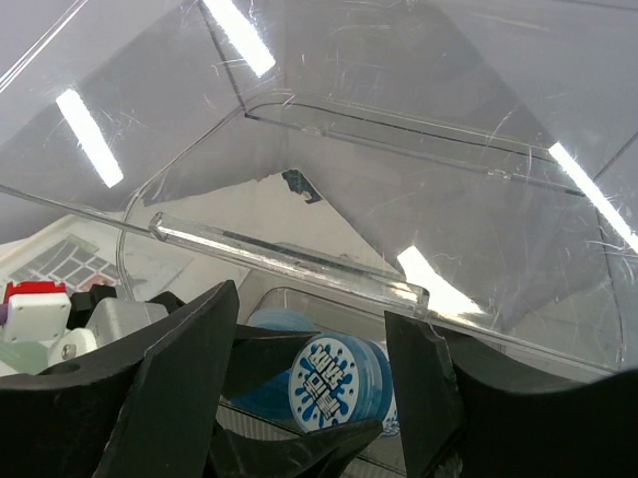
What's the distance from my viewpoint to point 636,371? Reply in plain English.
Depth: 1.3 inches.

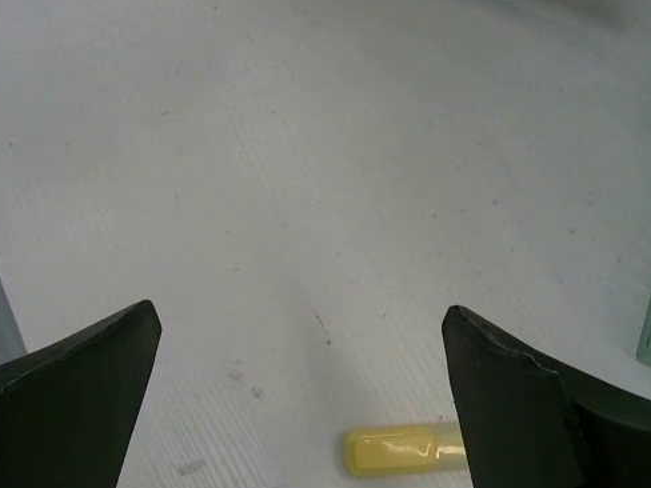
What's the distance from my viewpoint to point 214,335? Reply in plain English.
Depth: 11.7 inches.

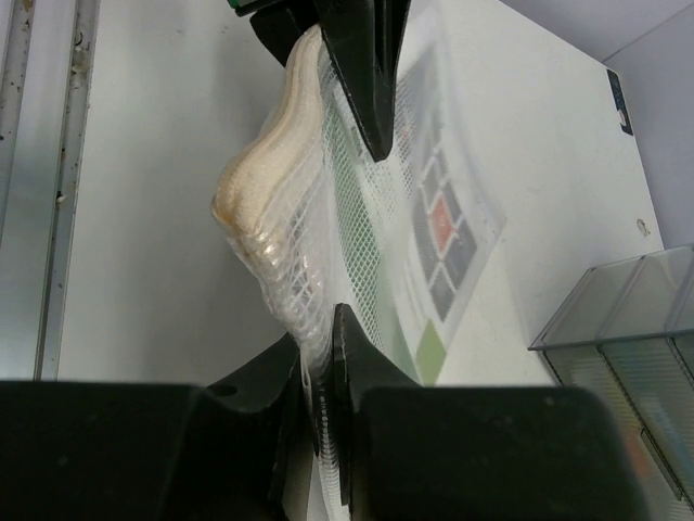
What's the distance from my viewpoint to point 254,64? Reply in plain English.
Depth: 11.9 inches.

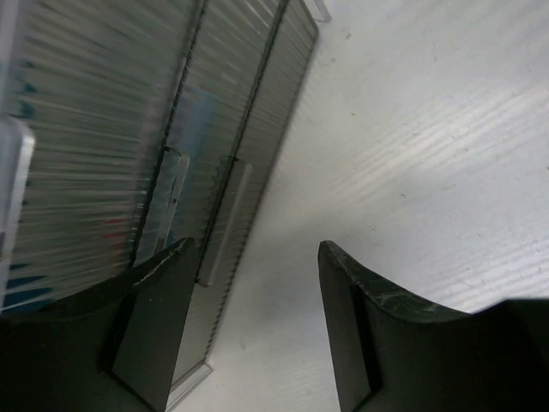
What's the distance from my viewpoint to point 280,295? Reply in plain English.
Depth: 8.7 inches.

